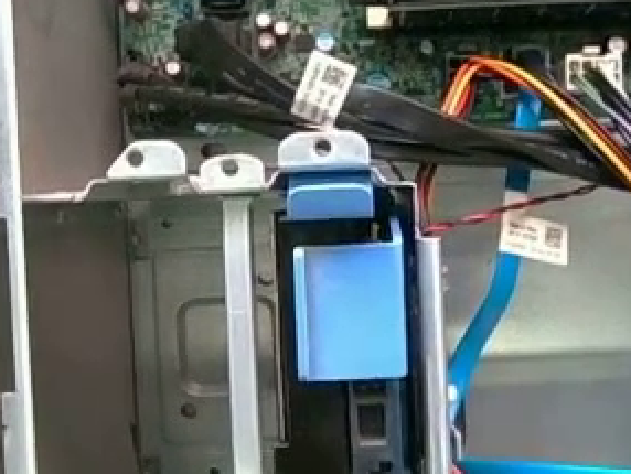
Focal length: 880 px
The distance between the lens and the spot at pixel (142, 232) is 32.7 centimetres.
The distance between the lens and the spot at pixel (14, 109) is 16.3 centimetres.
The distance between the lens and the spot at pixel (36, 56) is 23.5 centimetres.
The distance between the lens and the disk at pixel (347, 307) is 16.9 centimetres.
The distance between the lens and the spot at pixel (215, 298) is 32.7 centimetres.
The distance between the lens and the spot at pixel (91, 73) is 28.0 centimetres.
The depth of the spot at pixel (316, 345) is 17.0 centimetres.
